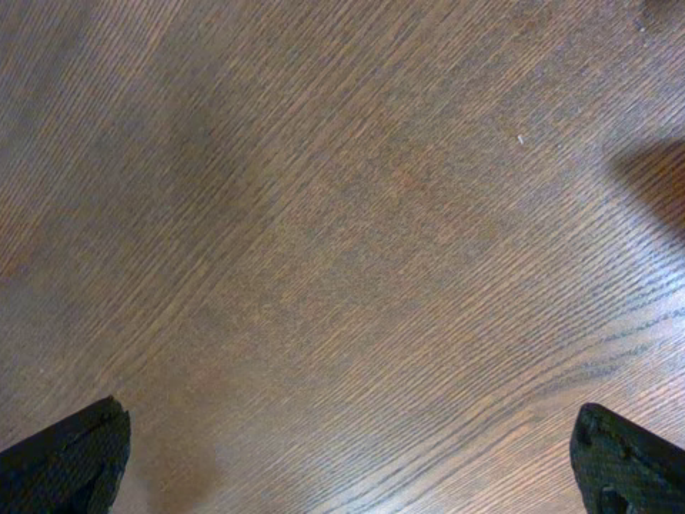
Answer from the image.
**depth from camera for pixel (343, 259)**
24.0 centimeters

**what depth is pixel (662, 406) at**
22.2 centimeters

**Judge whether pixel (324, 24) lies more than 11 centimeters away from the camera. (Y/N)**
Y

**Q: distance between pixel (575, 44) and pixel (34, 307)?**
33.4 centimeters

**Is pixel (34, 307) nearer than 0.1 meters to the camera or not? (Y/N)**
N

